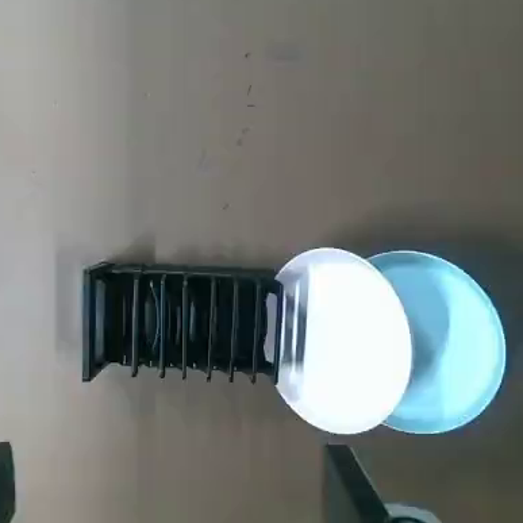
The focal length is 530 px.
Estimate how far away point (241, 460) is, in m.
0.63
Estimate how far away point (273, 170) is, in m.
0.59
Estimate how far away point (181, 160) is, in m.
0.60
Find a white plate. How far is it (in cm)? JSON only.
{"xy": [343, 341], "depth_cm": 54.3}
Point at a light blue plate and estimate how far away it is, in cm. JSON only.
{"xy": [458, 337], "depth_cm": 51.4}
